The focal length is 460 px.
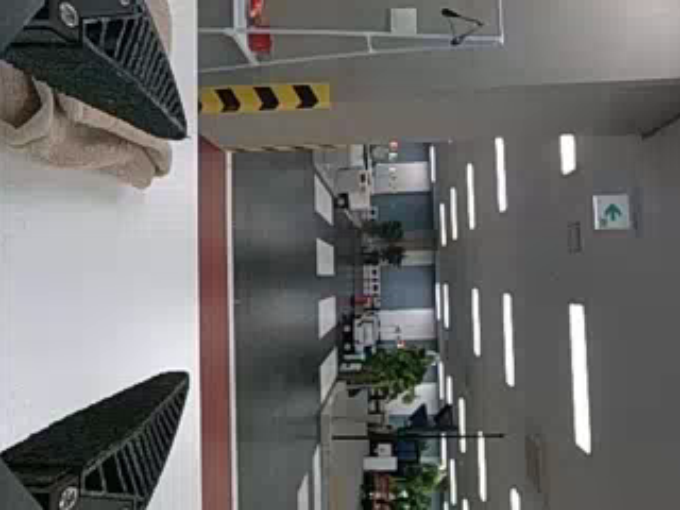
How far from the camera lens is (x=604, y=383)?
3.483 m

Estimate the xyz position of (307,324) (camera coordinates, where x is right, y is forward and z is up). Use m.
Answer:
(-0.408, 5.912, -0.876)

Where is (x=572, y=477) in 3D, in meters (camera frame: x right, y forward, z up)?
(2.207, 4.217, -2.109)

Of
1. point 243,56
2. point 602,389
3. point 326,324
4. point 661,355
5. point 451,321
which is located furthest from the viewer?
point 451,321

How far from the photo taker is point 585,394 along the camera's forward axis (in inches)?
150.09

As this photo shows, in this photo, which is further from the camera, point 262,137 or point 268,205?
point 268,205

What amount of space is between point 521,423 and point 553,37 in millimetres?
5376

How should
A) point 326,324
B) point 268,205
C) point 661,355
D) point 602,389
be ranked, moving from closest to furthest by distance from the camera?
point 661,355, point 602,389, point 268,205, point 326,324

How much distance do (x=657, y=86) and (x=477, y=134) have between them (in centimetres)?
95.9

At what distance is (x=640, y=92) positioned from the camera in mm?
2131

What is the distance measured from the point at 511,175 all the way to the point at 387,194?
5060mm

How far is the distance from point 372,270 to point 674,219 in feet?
28.260

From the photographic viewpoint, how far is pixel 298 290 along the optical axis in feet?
18.104

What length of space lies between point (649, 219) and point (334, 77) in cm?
213.3

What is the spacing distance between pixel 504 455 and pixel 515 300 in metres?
2.636

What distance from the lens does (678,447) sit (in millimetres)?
2539

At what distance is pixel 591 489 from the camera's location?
12.416 ft

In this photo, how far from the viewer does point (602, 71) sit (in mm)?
2030

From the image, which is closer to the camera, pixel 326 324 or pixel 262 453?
pixel 262 453

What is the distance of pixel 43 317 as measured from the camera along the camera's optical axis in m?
0.353

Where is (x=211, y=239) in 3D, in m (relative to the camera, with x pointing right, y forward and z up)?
(-0.814, 3.003, 0.102)

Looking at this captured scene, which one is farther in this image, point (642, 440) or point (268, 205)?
point (268, 205)

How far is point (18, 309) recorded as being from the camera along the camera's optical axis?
0.330 meters
